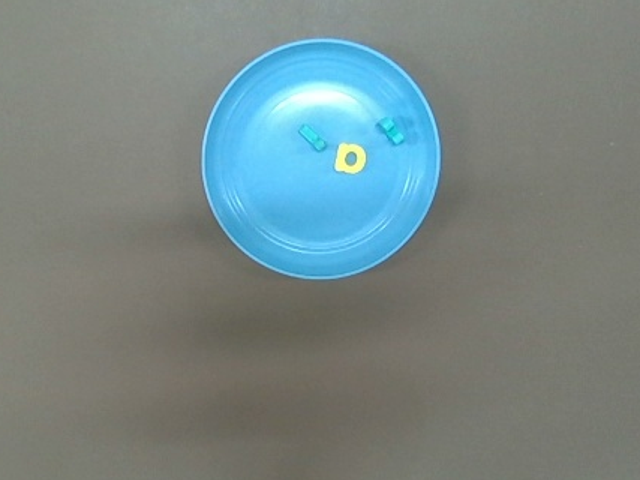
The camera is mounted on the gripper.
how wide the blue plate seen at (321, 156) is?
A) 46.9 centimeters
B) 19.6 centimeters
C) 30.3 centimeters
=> B)
